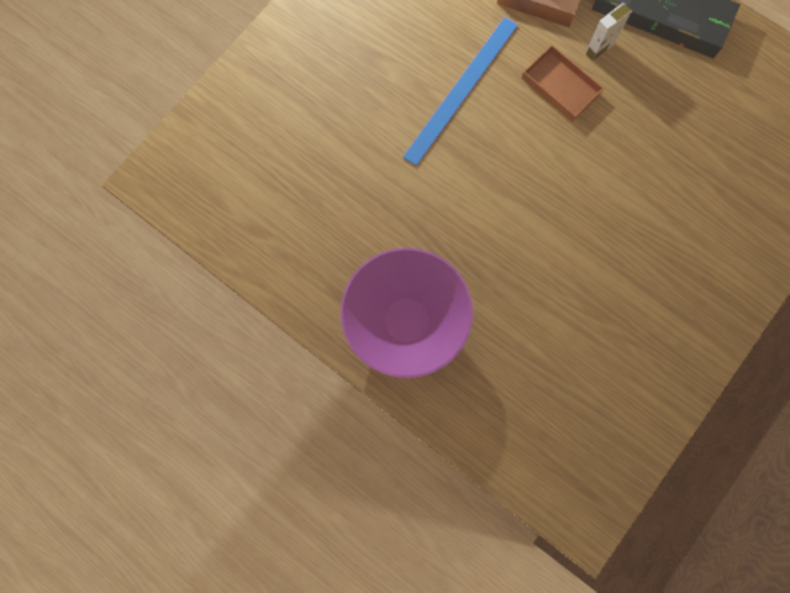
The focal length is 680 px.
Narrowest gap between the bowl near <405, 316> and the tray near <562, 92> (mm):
296
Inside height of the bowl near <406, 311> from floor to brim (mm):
61
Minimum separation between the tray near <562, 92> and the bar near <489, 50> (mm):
51
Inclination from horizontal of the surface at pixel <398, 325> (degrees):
0
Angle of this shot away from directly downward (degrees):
12
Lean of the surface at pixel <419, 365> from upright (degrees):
39
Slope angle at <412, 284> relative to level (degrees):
49
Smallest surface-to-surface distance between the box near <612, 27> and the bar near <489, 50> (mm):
108
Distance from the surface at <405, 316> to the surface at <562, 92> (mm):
403
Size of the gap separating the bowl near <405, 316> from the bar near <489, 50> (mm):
152
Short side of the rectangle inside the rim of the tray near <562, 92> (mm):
58
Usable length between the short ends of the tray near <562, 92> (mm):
97
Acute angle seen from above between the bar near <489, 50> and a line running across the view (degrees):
56
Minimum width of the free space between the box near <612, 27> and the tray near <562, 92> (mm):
31
